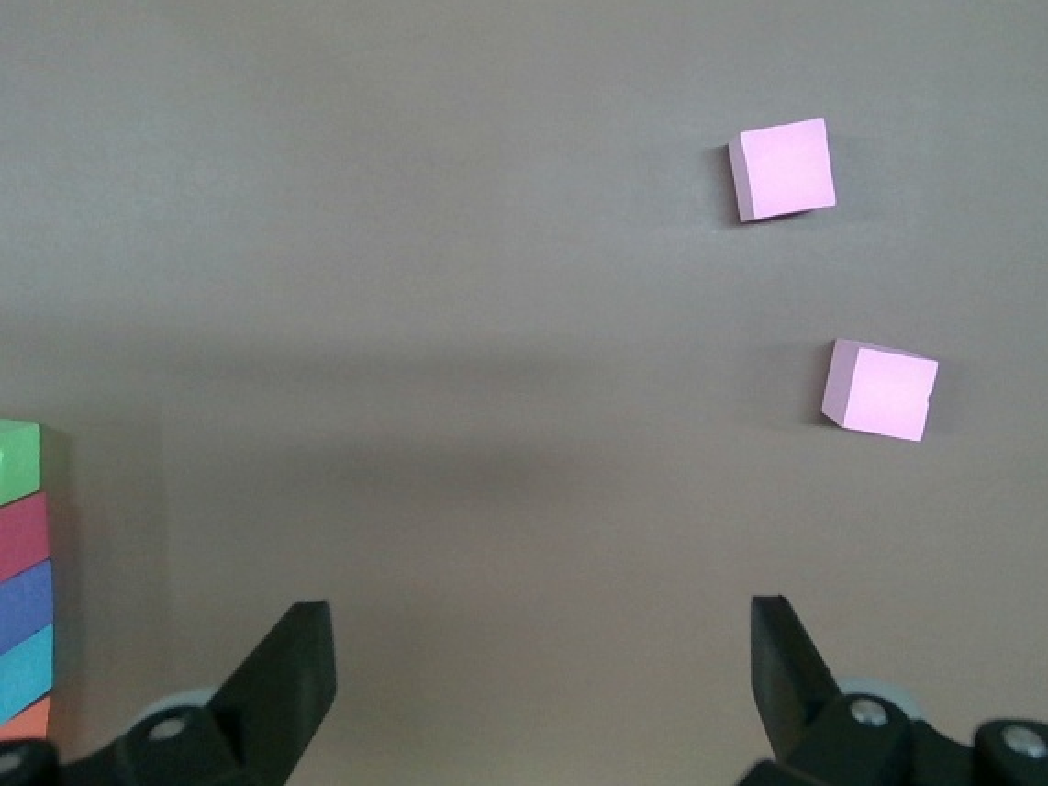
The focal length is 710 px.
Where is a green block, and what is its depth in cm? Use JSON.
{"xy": [19, 436], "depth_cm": 58.9}
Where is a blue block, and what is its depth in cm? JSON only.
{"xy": [33, 584], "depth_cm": 60.9}
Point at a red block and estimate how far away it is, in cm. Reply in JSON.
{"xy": [22, 518], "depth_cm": 59.5}
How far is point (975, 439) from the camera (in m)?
0.586
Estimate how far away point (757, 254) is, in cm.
57.3
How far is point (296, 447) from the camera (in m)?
0.607
